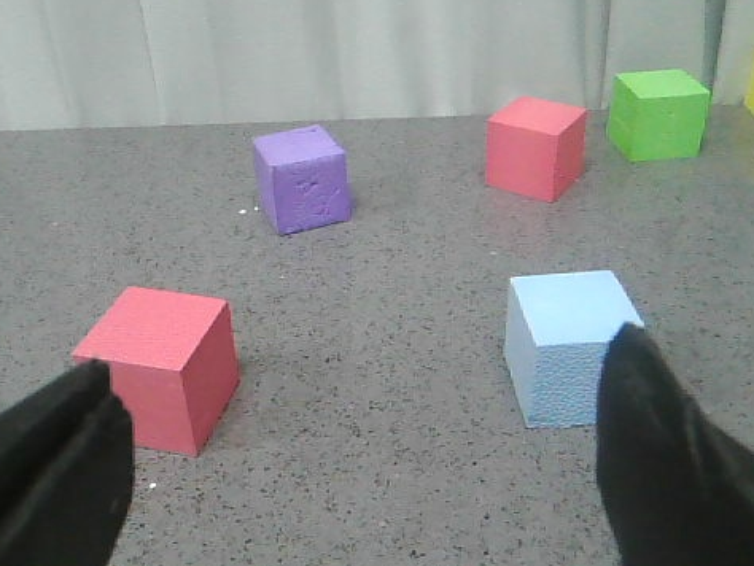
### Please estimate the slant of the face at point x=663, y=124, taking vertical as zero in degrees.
About 1 degree.

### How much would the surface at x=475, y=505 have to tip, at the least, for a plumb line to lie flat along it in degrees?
About 90 degrees.

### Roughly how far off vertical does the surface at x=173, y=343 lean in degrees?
About 89 degrees.

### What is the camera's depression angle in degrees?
About 35 degrees.

